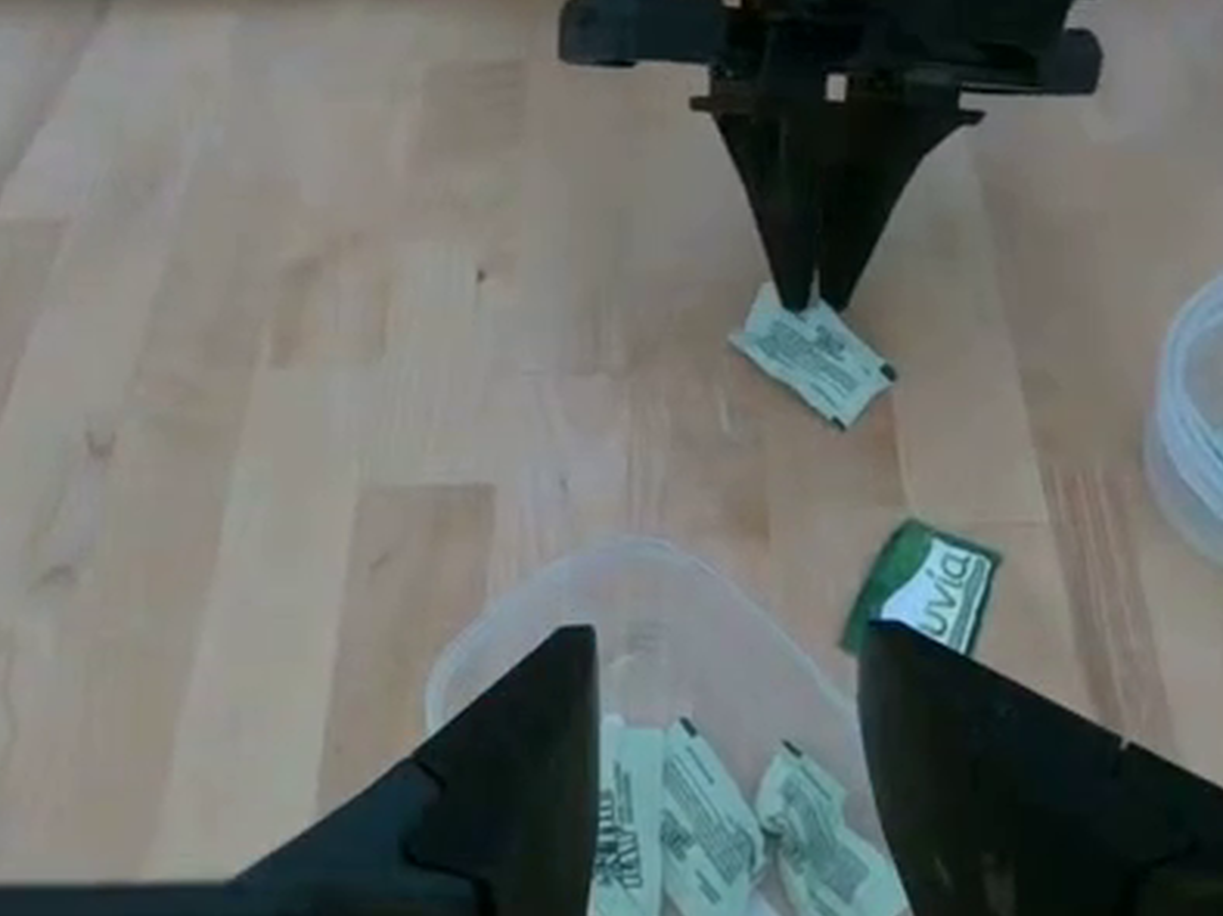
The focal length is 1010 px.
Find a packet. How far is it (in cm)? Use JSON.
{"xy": [814, 364], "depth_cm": 36.2}
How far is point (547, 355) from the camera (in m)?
0.375
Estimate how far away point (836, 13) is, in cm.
29.8
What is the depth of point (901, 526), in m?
0.332
